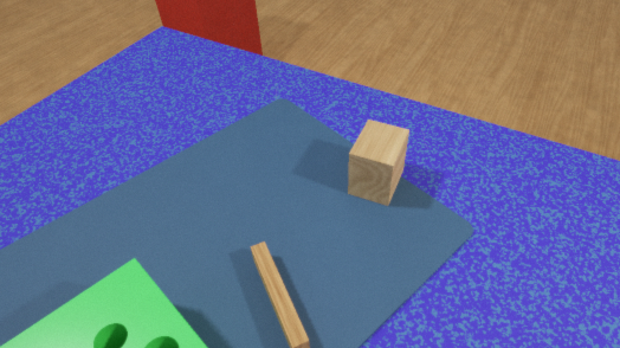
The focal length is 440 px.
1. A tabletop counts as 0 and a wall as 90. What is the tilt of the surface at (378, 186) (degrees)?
90
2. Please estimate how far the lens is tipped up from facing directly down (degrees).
44
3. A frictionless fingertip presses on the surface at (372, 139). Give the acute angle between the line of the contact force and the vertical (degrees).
0
